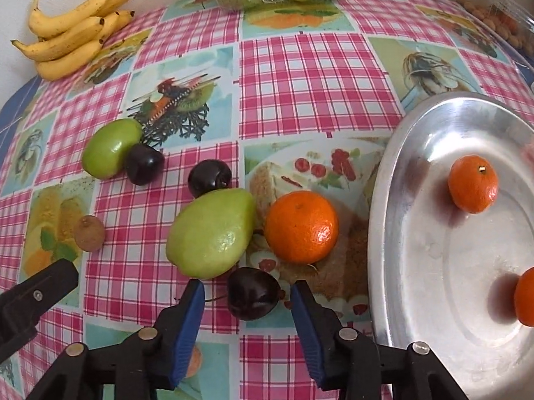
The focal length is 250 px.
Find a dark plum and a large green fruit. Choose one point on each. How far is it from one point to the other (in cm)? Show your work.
Dark plum: at (252, 290), depth: about 11.9 cm
Large green fruit: at (211, 233), depth: about 11.9 cm
Difference across the image: about 3.4 cm
Depth difference = 11.9 - 11.9 = 0.0 cm
Total distance = sqrt(difference across the image^2 + depth difference^2) = sqrt(3.4^2 + 0.0^2) = 3.4 cm
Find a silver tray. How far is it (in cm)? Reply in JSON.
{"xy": [444, 270], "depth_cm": 11.4}
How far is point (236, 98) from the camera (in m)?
0.183
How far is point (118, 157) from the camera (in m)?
0.168
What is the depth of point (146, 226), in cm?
16.6
